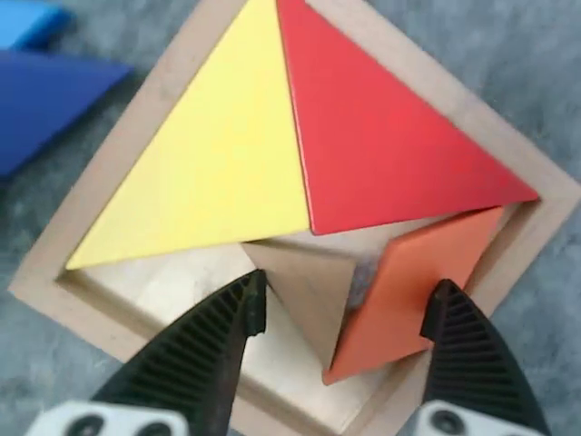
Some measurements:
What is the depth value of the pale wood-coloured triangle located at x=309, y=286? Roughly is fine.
13 centimeters
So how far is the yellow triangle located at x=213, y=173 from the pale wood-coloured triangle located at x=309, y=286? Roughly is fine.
4 centimeters
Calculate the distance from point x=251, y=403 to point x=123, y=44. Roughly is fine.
11 centimeters
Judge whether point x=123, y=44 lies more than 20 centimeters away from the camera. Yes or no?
no
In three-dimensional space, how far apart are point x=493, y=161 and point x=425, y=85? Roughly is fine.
3 centimeters
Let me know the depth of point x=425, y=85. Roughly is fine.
12 centimeters
